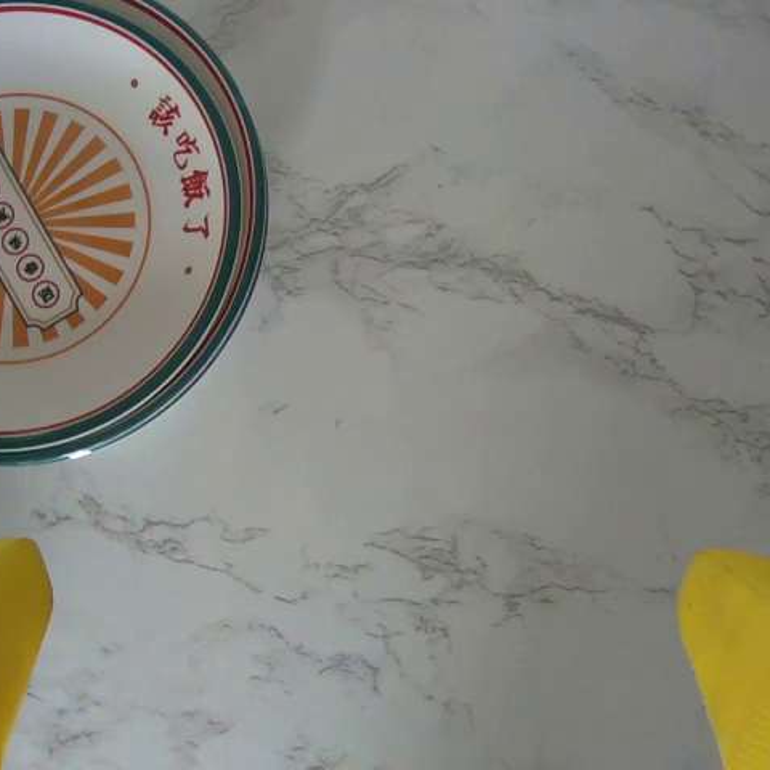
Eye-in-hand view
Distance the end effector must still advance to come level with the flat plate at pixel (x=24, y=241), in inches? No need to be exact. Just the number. 7
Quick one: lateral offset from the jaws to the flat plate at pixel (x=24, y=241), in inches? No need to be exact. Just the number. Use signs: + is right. -6
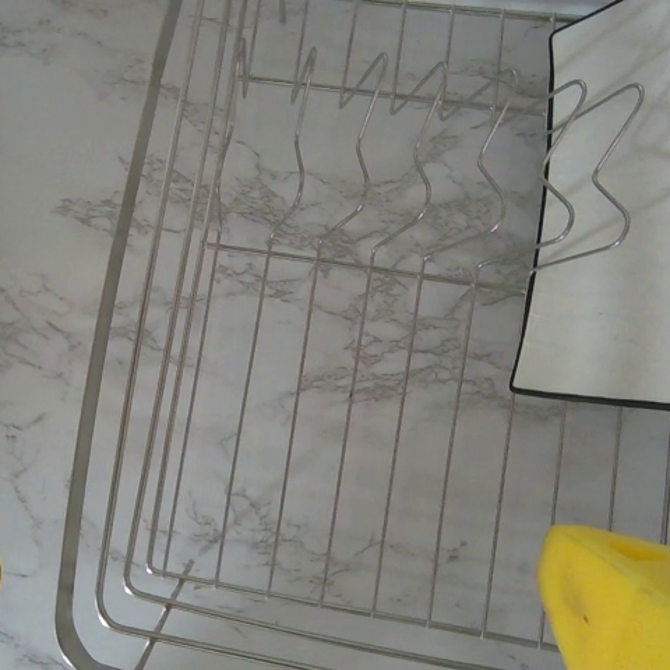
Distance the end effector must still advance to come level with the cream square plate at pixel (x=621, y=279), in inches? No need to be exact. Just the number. 7
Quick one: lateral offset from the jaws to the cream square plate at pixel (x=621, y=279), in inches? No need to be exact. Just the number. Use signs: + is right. 7
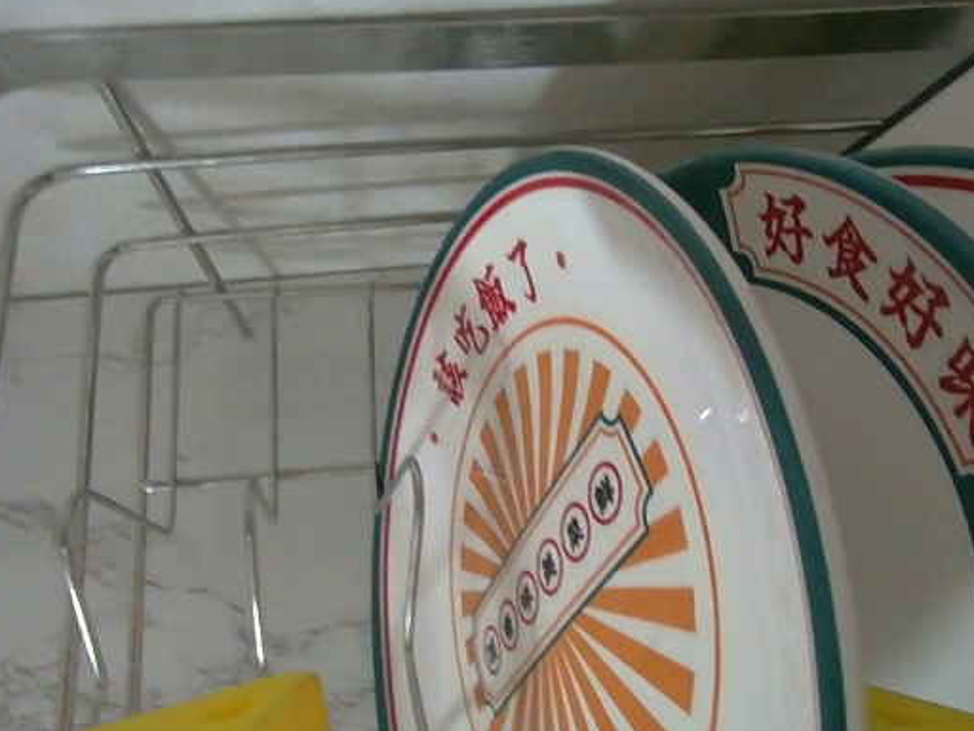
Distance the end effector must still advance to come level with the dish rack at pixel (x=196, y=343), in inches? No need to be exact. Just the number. 7
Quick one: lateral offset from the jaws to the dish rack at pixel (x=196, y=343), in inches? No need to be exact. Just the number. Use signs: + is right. -5
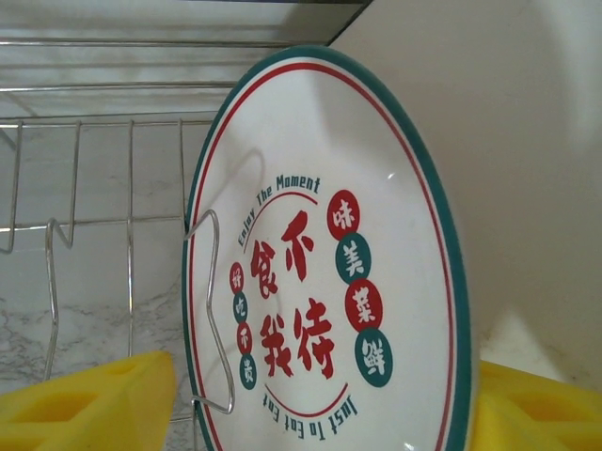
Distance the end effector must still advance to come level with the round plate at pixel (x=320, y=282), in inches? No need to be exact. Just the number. 2
